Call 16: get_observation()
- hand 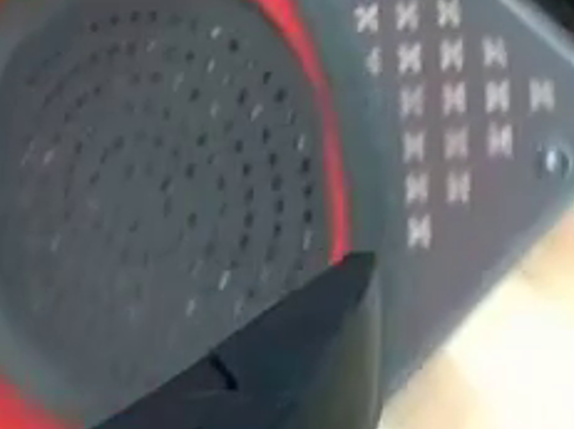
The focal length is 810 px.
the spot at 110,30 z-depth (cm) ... 23.9
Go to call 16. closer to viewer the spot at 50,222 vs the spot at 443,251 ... spot at 443,251
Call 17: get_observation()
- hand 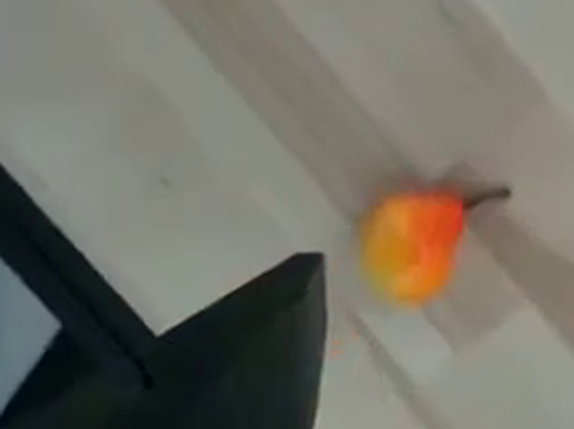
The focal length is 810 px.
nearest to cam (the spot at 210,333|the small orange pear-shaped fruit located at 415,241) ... spot at 210,333
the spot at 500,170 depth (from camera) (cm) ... 23.3
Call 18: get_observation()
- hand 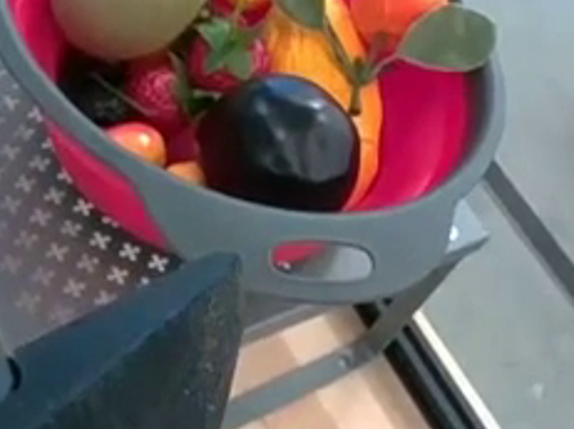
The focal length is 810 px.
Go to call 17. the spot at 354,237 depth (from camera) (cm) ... 24.9
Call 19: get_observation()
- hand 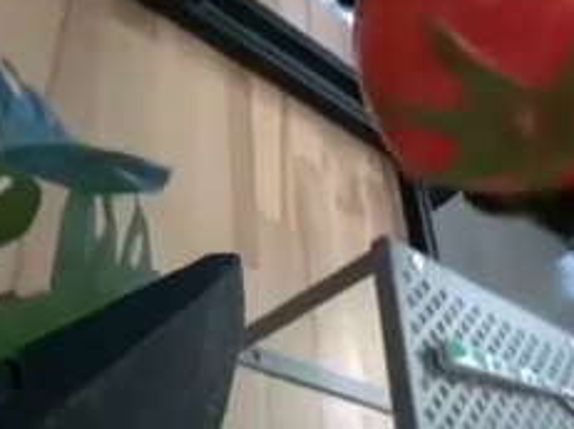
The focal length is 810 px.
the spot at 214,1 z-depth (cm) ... 69.6
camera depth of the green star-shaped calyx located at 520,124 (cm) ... 11.5
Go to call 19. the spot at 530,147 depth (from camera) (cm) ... 11.7
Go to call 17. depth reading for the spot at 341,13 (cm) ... 23.4
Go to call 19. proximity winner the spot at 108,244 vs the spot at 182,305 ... spot at 182,305
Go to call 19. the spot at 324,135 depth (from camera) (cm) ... 74.0
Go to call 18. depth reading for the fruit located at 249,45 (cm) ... 33.9
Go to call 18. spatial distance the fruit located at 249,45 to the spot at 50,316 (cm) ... 12.7
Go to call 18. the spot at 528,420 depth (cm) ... 154.0
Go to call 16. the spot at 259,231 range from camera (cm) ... 22.4
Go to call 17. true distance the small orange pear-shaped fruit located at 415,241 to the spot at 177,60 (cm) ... 9.0
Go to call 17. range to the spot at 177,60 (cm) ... 24.9
